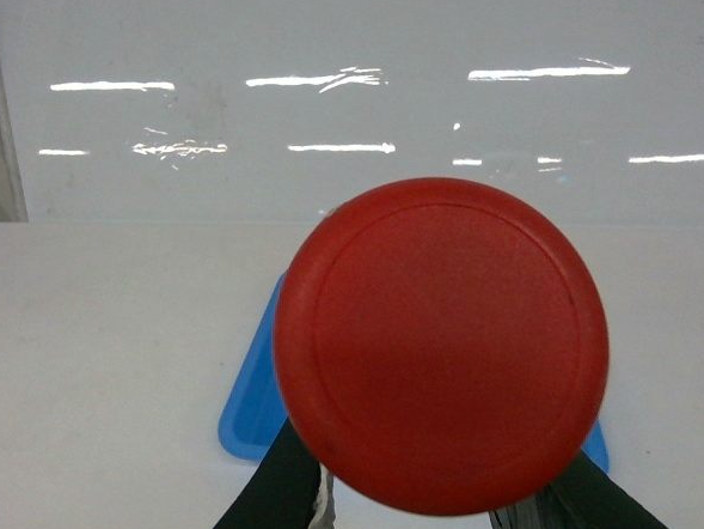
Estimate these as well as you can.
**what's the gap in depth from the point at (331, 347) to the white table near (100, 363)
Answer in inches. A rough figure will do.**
Around 19 inches.

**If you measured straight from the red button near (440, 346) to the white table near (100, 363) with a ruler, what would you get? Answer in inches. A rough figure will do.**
Around 23 inches.

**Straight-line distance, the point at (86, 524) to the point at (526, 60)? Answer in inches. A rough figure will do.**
Around 28 inches.

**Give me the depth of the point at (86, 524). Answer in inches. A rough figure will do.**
Around 16 inches.

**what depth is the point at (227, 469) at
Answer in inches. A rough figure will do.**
Around 17 inches.

